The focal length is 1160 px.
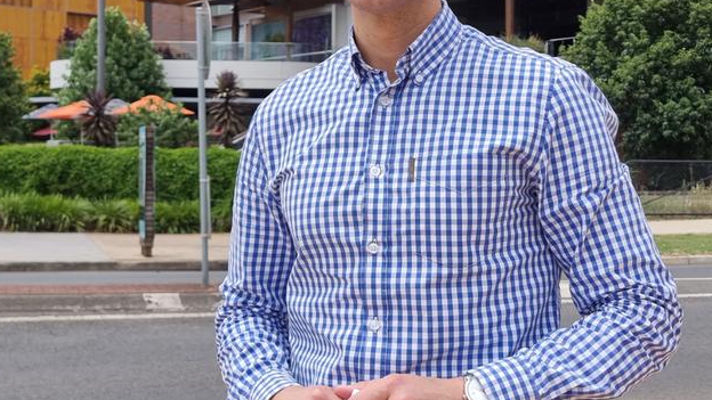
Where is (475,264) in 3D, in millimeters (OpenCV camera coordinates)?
(195, 106, 1888)

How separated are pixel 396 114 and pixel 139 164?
1992cm

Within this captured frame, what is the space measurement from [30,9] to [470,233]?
72.8 metres

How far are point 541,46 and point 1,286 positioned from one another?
25627mm

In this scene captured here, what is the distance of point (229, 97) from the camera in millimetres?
41356

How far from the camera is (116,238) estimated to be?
20.3m

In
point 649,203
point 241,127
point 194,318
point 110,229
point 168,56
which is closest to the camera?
point 194,318

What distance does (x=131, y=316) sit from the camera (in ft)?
37.2

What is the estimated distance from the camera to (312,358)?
6.72 ft

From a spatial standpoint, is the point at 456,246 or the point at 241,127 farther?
the point at 241,127

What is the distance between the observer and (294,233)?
6.68ft

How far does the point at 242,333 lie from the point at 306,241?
0.24 meters

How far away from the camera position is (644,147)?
3096 cm

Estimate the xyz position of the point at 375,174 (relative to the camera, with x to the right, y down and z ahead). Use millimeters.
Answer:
(34, -42, 1951)

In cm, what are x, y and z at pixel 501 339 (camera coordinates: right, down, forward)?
(24, 23, 191)

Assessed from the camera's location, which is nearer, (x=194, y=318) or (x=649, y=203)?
(x=194, y=318)

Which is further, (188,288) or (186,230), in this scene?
(186,230)

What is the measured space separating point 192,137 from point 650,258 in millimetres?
31694

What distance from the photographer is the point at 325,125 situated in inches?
81.3

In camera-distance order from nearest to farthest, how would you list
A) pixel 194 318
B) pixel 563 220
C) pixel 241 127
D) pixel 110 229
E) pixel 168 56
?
pixel 563 220
pixel 194 318
pixel 110 229
pixel 241 127
pixel 168 56

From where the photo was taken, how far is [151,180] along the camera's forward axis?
17.3m

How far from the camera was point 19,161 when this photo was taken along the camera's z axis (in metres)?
22.2

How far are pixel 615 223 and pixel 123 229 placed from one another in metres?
20.4
